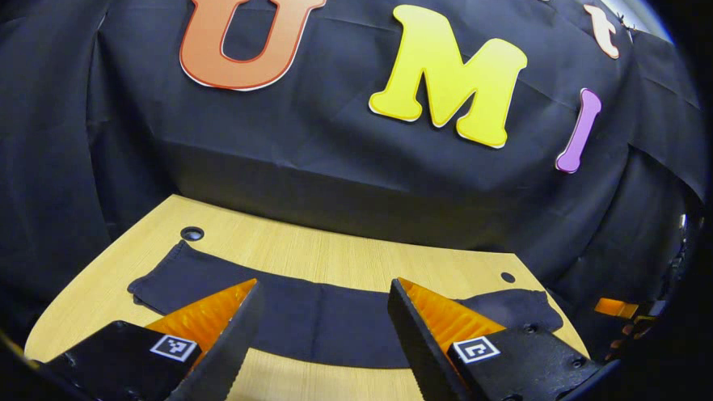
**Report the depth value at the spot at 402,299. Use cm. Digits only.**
12.7

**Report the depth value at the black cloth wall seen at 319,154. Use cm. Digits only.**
51.6

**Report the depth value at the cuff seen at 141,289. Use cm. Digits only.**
27.6

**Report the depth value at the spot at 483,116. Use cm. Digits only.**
48.8

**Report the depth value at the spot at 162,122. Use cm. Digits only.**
44.0

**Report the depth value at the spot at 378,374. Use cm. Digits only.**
29.7

